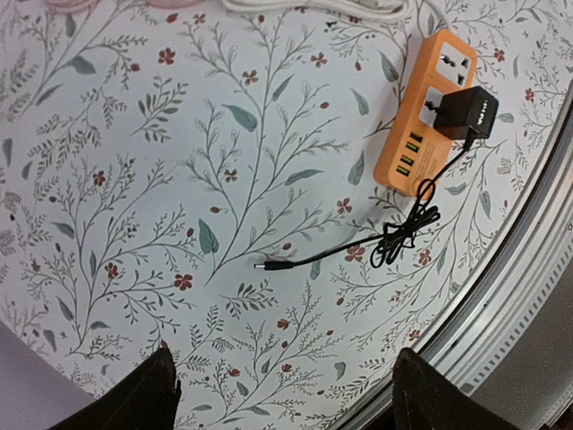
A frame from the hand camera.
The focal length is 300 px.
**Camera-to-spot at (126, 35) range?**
~228 mm.

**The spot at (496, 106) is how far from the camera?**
~183 mm.

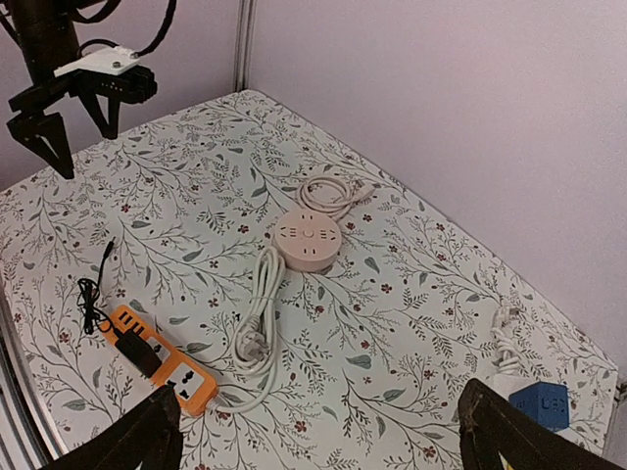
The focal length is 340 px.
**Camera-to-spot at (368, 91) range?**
~607 mm.

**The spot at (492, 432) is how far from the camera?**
~70 mm.

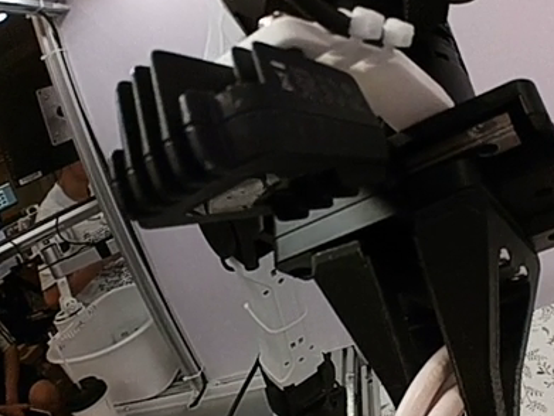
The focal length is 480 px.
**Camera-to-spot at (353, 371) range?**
~746 mm.

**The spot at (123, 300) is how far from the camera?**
~1149 mm.

